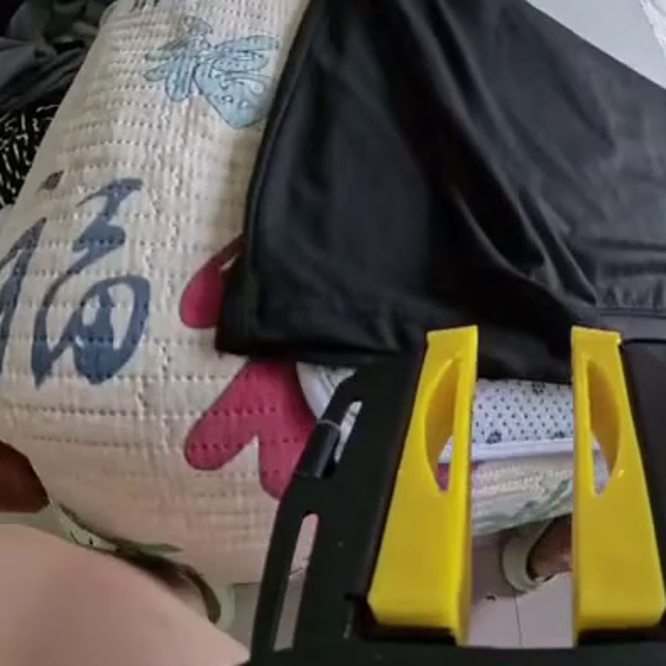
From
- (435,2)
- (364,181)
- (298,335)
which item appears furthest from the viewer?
(435,2)

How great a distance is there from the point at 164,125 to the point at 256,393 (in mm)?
146

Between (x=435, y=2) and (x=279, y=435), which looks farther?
(x=435, y=2)

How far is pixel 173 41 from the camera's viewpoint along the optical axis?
26.8 cm

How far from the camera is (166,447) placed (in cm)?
20.3

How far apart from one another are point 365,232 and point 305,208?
32 mm

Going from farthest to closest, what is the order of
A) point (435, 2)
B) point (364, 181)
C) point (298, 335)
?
point (435, 2), point (364, 181), point (298, 335)

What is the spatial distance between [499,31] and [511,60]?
3.1 centimetres

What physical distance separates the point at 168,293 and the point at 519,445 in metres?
0.201

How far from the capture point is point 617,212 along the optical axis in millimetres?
306

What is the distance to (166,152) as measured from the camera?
234 millimetres

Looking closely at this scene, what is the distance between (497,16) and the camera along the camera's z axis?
1.065ft

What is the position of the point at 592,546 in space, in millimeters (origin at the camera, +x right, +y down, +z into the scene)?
(37, 34, 60)

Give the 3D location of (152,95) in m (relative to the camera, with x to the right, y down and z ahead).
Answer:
(-0.108, -0.124, 0.246)

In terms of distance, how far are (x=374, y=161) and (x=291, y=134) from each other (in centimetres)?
4.8

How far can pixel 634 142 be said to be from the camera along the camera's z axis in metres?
0.349

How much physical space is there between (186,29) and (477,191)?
215mm

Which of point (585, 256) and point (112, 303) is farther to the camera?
point (585, 256)

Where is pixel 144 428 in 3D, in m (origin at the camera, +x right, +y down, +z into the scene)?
(-0.082, 0.039, 0.201)

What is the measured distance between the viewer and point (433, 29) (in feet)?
0.977

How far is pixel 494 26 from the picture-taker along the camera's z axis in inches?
12.67

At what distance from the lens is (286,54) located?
28.2 centimetres

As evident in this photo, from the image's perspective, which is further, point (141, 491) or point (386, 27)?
point (386, 27)
